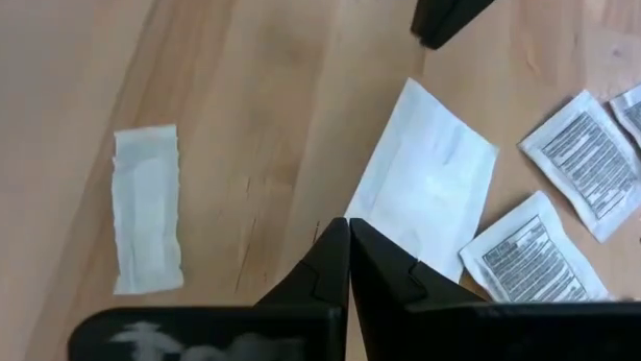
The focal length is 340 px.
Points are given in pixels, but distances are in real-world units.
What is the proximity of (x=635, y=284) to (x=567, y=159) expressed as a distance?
6.1 cm

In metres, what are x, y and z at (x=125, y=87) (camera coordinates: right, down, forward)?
(-0.076, -0.036, 0.133)

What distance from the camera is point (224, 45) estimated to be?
0.145m

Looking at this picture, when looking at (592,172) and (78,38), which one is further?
(592,172)

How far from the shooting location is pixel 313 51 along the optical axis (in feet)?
0.494

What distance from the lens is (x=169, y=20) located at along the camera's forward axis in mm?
143

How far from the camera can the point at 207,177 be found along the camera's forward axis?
0.424 feet

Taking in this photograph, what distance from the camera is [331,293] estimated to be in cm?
6.2

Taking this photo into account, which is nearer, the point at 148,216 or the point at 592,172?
the point at 148,216

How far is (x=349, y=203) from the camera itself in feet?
0.445

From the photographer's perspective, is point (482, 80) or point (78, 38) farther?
point (482, 80)

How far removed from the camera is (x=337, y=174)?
0.453ft

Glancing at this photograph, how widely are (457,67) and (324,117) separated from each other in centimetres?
7.1

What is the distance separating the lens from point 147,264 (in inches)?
4.62

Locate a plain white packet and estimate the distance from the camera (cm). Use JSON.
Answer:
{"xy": [429, 191], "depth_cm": 14.3}

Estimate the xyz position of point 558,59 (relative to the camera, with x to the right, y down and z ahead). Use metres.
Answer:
(0.122, -0.062, 0.172)

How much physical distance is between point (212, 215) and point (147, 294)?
0.110 feet

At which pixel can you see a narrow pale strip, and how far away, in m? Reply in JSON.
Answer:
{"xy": [146, 222], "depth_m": 0.121}

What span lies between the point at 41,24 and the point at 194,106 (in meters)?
0.068
